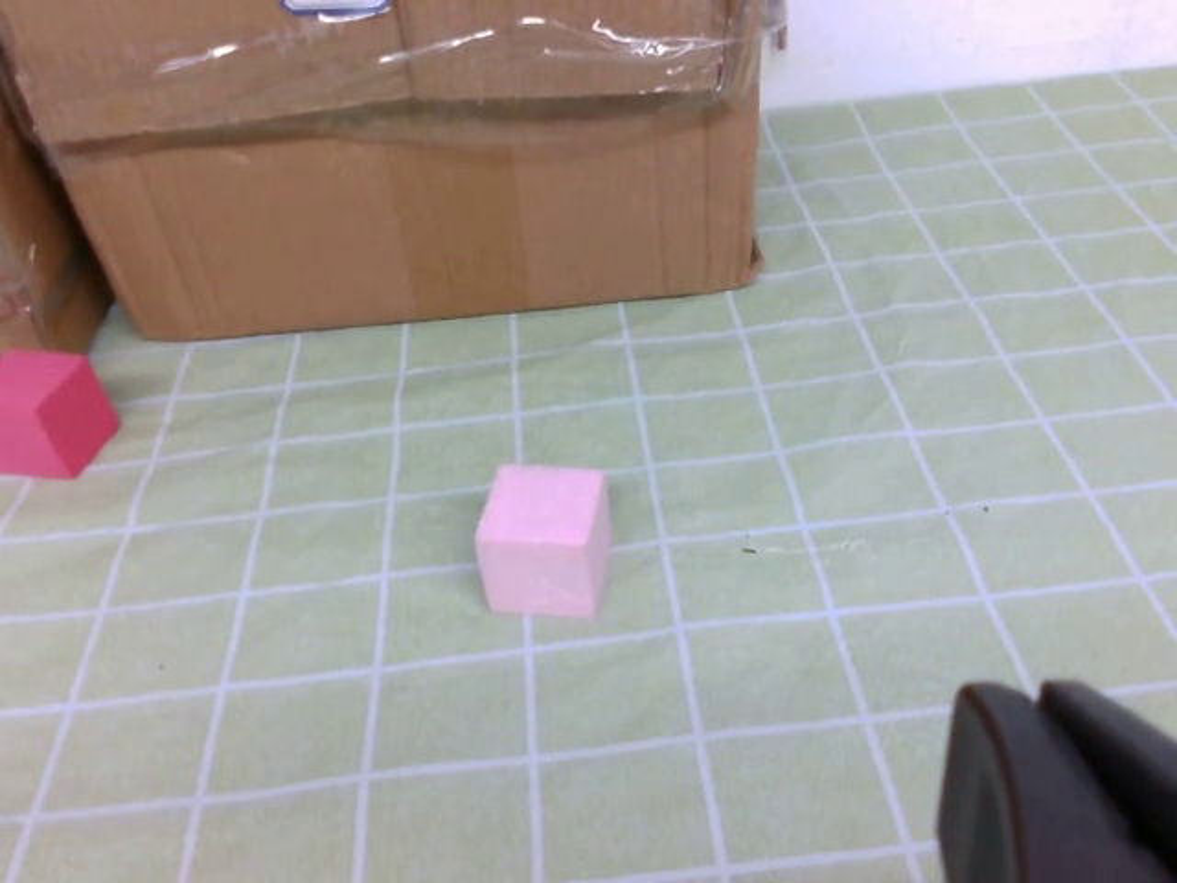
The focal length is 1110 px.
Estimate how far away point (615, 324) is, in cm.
47.0
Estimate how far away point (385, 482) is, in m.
0.407
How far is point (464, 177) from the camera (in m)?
0.437
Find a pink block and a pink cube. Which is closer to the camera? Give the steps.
Pink block: pixel (59, 418), depth ≈ 41.2 cm
Pink cube: pixel (545, 534), depth ≈ 33.4 cm
Comparison: 33.4 < 41.2
Closer to the camera: pink cube
